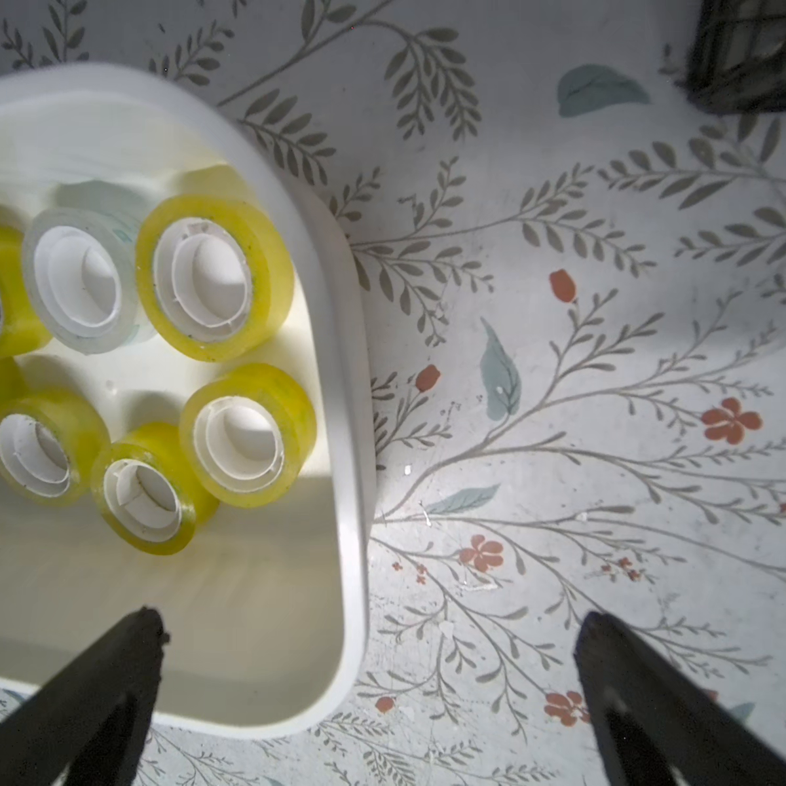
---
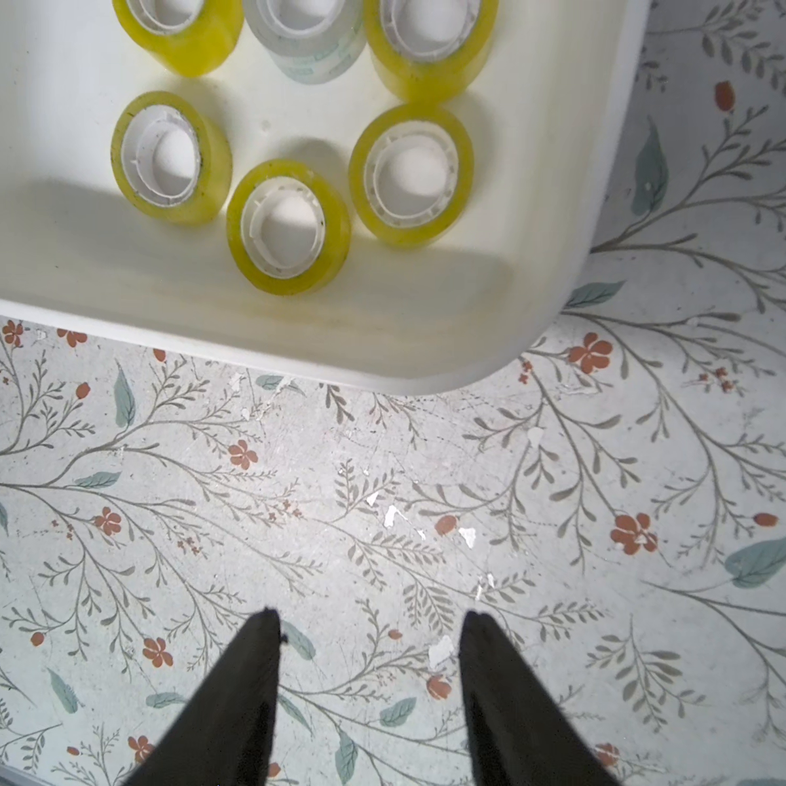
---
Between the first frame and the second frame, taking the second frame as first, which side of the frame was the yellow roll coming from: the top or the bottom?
the top
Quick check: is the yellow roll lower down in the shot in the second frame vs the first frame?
no
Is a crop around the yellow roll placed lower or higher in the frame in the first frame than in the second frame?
lower
